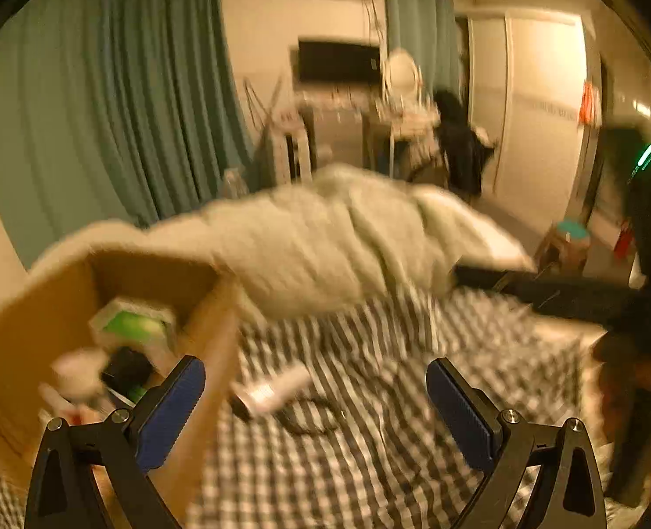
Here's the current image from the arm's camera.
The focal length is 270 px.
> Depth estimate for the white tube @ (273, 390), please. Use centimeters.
29.0 centimeters
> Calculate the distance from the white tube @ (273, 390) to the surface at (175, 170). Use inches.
78.4 inches
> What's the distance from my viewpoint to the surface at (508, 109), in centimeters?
169.5 centimeters
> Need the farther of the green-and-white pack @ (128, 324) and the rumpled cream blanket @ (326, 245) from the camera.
the rumpled cream blanket
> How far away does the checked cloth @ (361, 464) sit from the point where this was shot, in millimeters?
227 millimeters
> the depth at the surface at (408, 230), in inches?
16.3 inches
